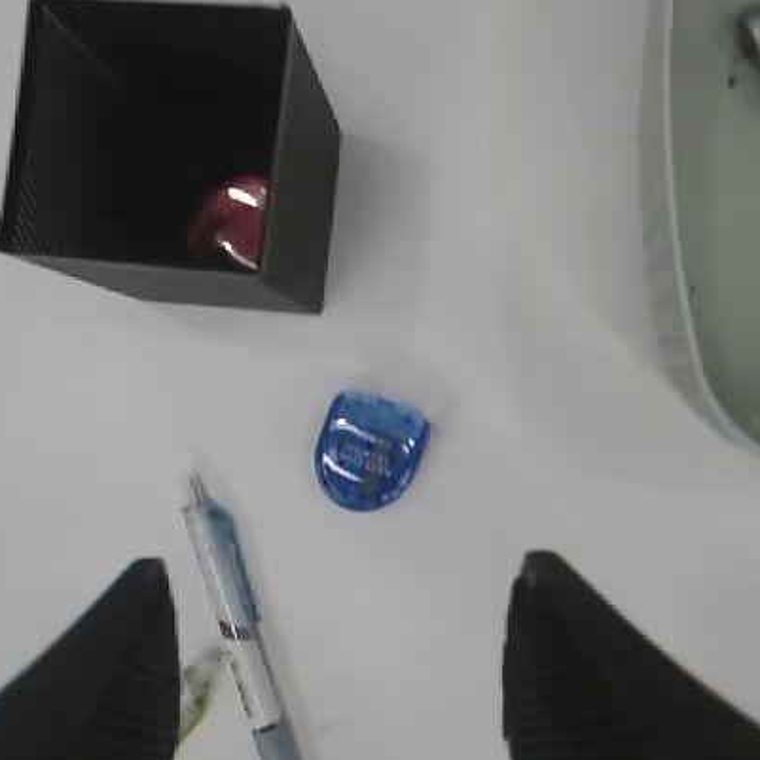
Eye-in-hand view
Query: Which vertical line of a 3x3 composition grid lies closer to the basket at pixel (x=666, y=253): left or right?
Result: Right
Query: If the pen at pixel (x=243, y=668) must leave the photo by the nearest side, which way does it travel, right or left?
Result: Left
Query: If the two vertical halves of the frame changed places, would the pen at pixel (x=243, y=668) be found to the right of the centre line?
Result: Yes
Query: If a scanner read this picture from top to bottom, which of the pen at pixel (x=243, y=668) or the blue pencil sharpener at pixel (x=370, y=453) would get scanned first?
Result: The blue pencil sharpener
